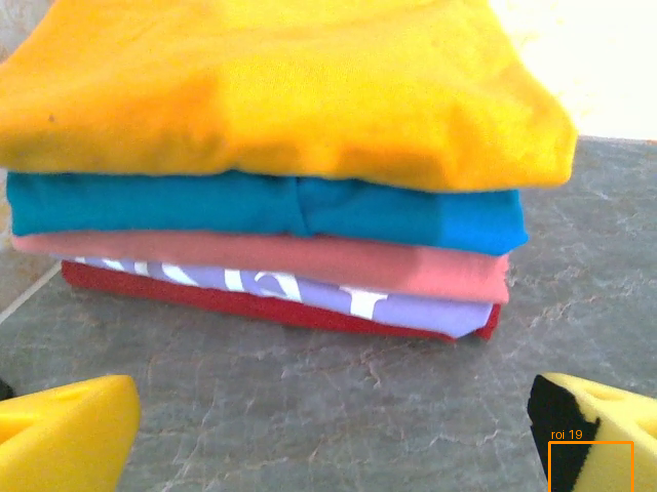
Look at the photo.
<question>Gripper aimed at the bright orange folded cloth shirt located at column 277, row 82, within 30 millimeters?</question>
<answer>No.</answer>
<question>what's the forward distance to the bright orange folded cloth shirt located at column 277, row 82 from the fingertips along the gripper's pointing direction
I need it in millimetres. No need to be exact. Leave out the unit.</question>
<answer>71</answer>
